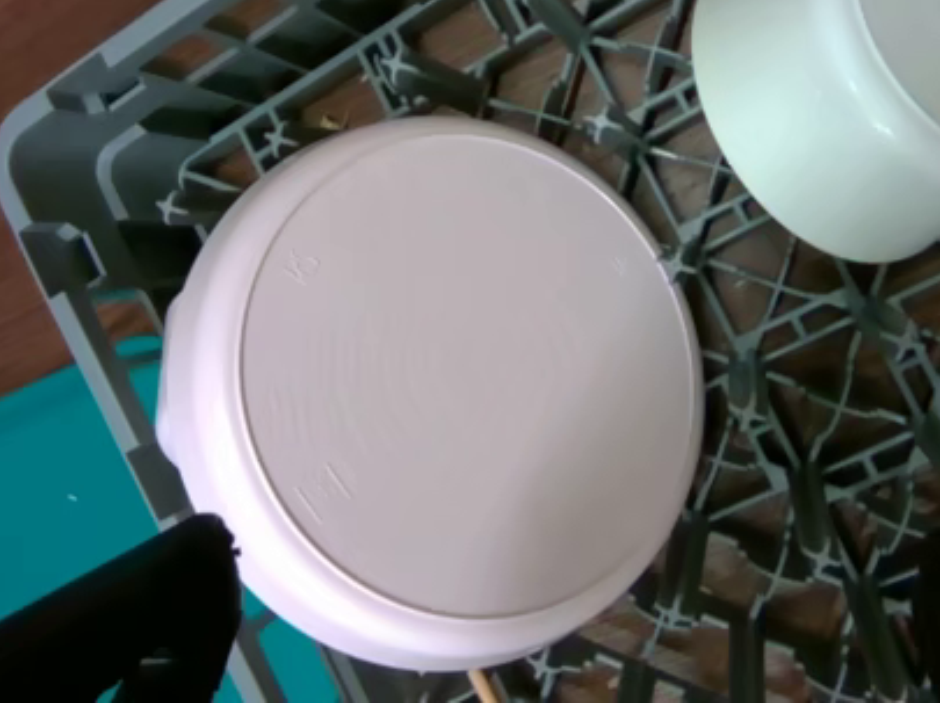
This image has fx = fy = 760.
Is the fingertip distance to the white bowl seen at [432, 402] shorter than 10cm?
no
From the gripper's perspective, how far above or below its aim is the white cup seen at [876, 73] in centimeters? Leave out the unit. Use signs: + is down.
-4.0
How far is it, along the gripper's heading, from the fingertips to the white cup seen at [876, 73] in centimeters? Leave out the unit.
12.9
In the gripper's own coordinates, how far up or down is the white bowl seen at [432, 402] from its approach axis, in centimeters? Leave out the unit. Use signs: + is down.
5.5
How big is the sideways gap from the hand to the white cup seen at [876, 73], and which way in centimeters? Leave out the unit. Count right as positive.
7.8
